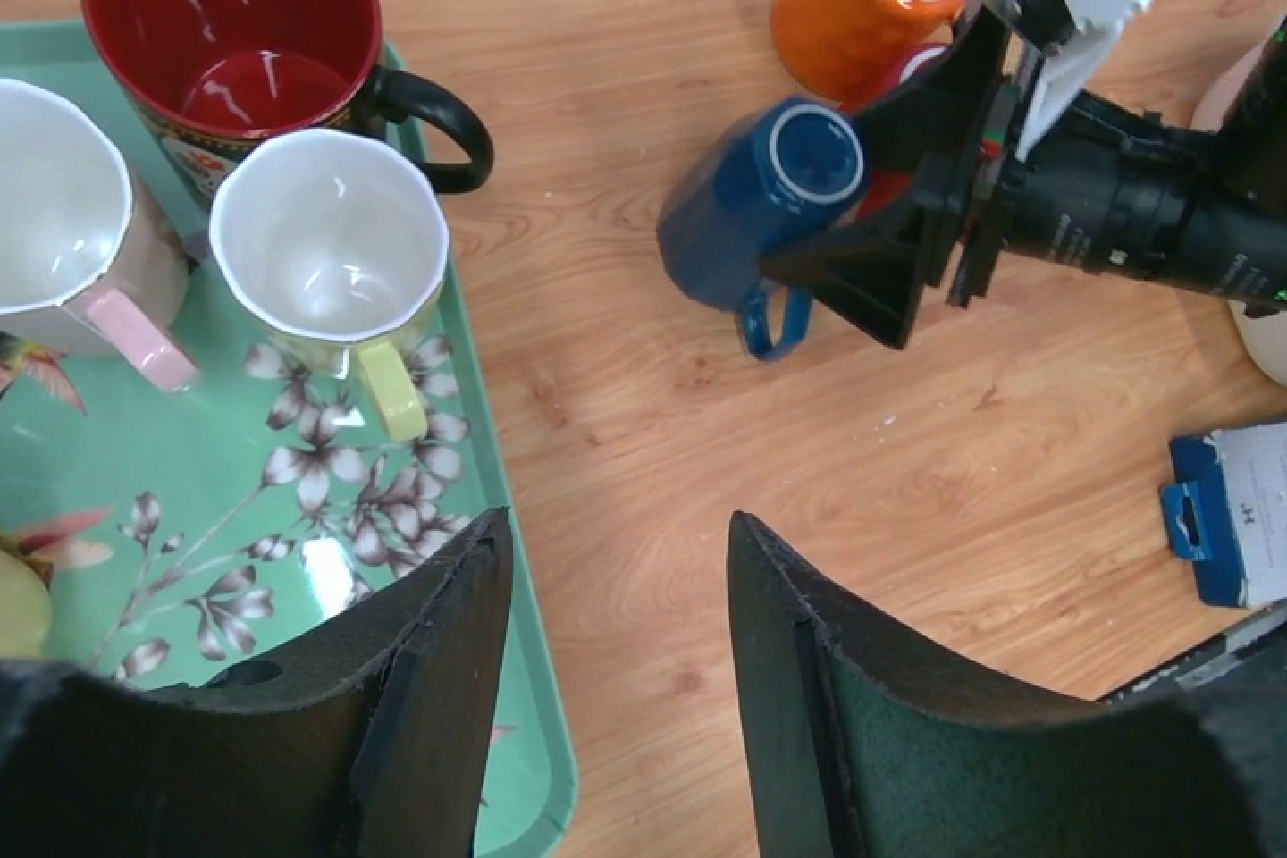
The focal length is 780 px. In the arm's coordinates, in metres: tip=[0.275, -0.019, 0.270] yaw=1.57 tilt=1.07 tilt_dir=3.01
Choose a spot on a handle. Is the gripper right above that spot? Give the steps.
Handle: pixel (381, 367)
Going straight down, the gripper lands at: (500, 547)
Offset right in the image ≈ -0.056 m
Offset up in the image ≈ 0.066 m
Image right, in the arm's axes = (cos(yaw), sin(yaw)) = (cos(1.57), sin(1.57)) = (0.001, 1.000)
Image up, in the arm's axes = (-sin(yaw), cos(yaw)) = (-1.000, 0.001)
Move = offset right · image right + offset up · image up = -0.056 · (0.001, 1.000) + 0.066 · (-1.000, 0.001) = (-0.066, -0.056) m
Target = tip + move = (0.275, -0.019) + (-0.066, -0.056) = (0.209, -0.075) m
Distance to move = √((-0.066)² + (-0.056)²) = 0.087 m
Lined up (within 0.02 m)? 0.087 ≥ 0.02, so no
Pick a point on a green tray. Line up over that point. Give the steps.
Green tray: pixel (92, 472)
Going straight down, the gripper lands at: (500, 547)
Offset right in the image ≈ -0.189 m
Offset up in the image ≈ 0.032 m
Image right, in the arm's axes = (cos(yaw), sin(yaw)) = (cos(1.57), sin(1.57)) = (0.001, 1.000)
Image up, in the arm's axes = (-sin(yaw), cos(yaw)) = (-1.000, 0.001)
Move = offset right · image right + offset up · image up = -0.189 · (0.001, 1.000) + 0.032 · (-1.000, 0.001) = (-0.032, -0.189) m
Target = tip + move = (0.275, -0.019) + (-0.032, -0.189) = (0.243, -0.208) m
Distance to move = √((-0.032)² + (-0.189)²) = 0.192 m
Lined up already (within 0.02 m)? 0.192 ≥ 0.02, so no
